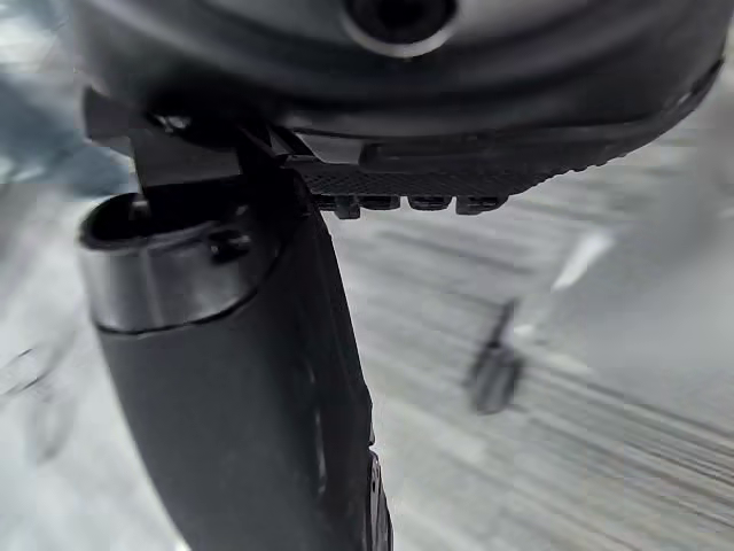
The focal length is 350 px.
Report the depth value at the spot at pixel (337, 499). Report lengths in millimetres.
66 millimetres.
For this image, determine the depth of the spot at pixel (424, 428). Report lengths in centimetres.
57.2 centimetres.
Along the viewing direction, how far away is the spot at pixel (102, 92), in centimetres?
4.9 centimetres.
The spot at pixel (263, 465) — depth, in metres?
0.055 metres.
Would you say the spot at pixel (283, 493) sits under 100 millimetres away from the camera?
Yes.
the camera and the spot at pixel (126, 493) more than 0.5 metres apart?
Yes.
